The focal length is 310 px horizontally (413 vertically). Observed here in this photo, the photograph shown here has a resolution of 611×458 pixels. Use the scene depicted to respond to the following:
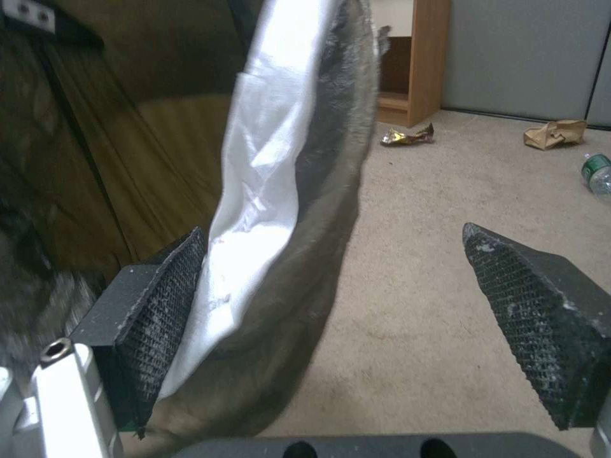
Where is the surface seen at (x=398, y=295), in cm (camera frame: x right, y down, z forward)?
(18.5, 9.9, 62.2)

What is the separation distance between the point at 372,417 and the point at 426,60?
115.3 cm

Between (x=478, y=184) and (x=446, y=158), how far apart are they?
0.548 ft

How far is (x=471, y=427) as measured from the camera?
43.2cm

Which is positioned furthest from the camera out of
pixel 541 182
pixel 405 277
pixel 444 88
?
pixel 444 88

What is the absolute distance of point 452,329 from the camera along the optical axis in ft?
1.835

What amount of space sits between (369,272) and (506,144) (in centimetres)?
80.7

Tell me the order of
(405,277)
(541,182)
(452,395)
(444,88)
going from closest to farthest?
(452,395) < (405,277) < (541,182) < (444,88)

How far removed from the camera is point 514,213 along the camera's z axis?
2.703ft

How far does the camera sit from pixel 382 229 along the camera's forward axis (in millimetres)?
775

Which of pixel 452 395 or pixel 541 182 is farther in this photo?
pixel 541 182

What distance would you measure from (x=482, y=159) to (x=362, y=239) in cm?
58.4

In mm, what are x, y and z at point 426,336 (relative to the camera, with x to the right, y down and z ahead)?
(214, 143, 549)

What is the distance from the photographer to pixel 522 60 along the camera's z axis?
1.161 m

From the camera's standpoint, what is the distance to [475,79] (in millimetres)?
1309

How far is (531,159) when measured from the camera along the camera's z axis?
1035 mm

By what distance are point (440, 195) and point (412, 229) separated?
19.0 cm

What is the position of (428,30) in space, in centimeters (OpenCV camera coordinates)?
(47.3, -58.6, 119.9)

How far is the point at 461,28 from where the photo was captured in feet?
4.133

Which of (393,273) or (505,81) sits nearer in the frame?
(393,273)

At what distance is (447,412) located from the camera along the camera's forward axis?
1.483ft

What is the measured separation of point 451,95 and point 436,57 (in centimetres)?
18.0
